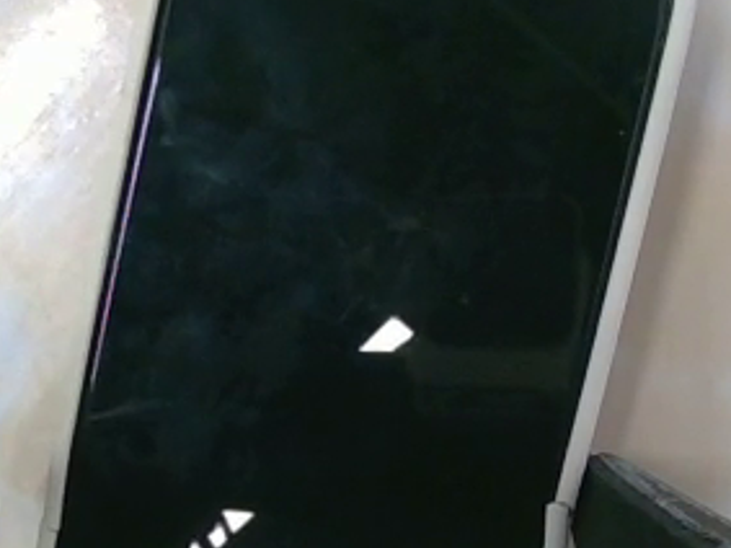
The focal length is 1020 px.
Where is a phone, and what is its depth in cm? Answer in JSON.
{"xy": [401, 117], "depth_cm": 14.1}
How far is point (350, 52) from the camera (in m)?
0.141
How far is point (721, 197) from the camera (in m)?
0.146
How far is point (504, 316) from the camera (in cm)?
14.1
